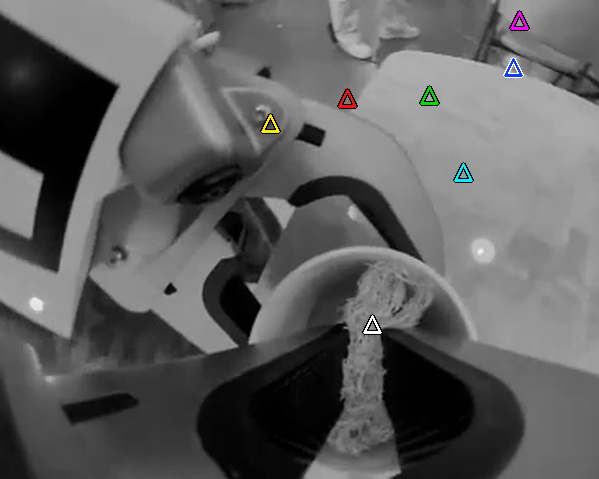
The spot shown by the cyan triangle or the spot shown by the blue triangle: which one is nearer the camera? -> spot shown by the cyan triangle
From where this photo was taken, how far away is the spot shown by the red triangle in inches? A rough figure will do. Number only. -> 43
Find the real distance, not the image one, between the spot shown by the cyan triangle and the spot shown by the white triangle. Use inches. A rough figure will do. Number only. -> 6
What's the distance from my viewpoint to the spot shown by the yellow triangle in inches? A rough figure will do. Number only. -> 3
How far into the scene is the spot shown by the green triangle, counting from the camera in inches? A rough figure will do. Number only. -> 8
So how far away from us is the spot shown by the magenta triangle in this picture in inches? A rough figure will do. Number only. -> 17
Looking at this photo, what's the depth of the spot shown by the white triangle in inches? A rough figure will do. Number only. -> 4
